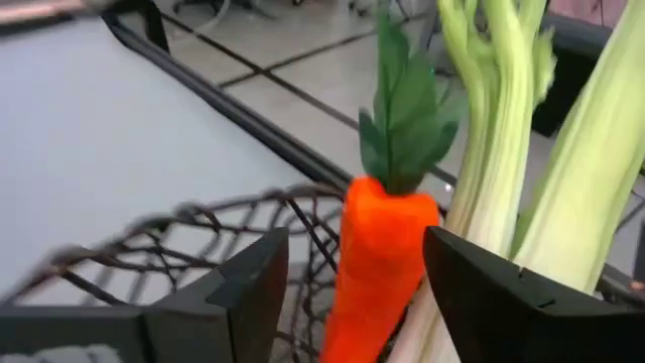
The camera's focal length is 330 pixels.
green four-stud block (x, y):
not found
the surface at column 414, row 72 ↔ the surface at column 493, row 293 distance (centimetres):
8
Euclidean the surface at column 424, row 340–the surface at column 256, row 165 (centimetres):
24
